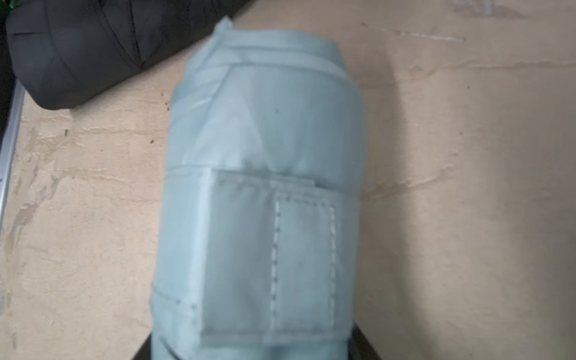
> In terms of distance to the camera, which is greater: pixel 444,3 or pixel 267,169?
pixel 444,3
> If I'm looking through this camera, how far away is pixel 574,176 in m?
0.110
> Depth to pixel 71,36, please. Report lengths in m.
0.131
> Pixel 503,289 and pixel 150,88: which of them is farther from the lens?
pixel 150,88
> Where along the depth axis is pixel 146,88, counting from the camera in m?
0.155
